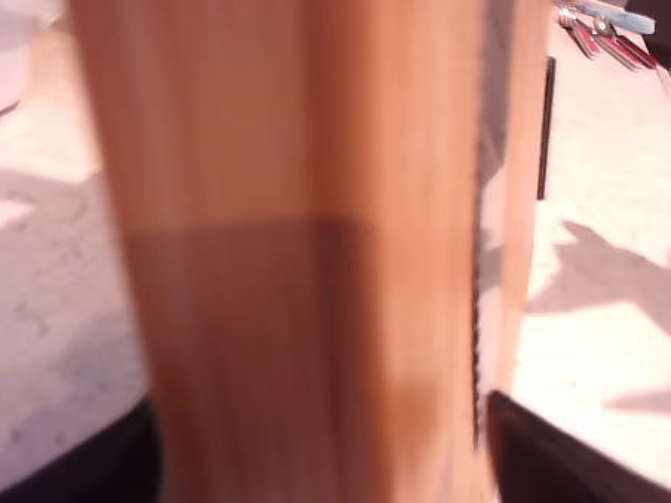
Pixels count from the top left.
Would you say the surface at (330, 303) lies more than 100 mm from where the camera is?
A. No
B. Yes
A
Would you say the surface at (607, 334) lies more than 200 mm from where the camera is?
A. Yes
B. No
A
Would you say the surface at (153, 199) lies more than 44 mm from where the camera is?
A. No
B. Yes
B
Would you say the surface at (293, 291) lies more than 30 mm from where the camera is?
A. No
B. Yes
B
